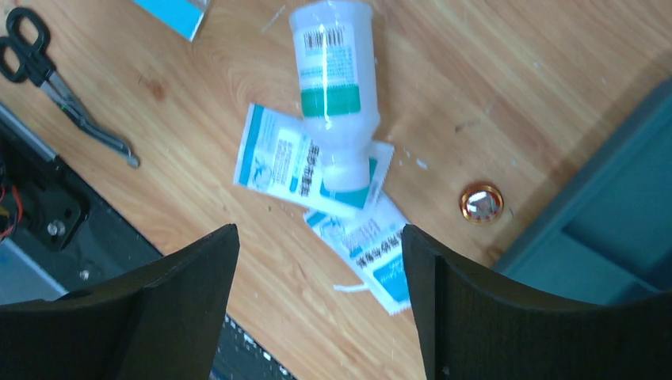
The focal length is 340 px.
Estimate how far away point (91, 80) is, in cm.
26.1
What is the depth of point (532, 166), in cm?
20.4
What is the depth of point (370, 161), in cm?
22.1
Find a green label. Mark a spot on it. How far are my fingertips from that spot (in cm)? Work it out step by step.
Where the fingertips would meet: pixel (319, 233), depth ≈ 14.9 cm
Green label: pixel (341, 95), depth ≈ 17.5 cm
Forward = object depth − fingertip depth = 17.5 − 14.9 = 2.6 cm
Right of the fingertips ≈ 1.1 cm
Down from the fingertips ≈ -6.7 cm
Distance = √(forward² + right² + down²) = √(2.6² + 1.1² + (-6.7)²) = 7.3 cm
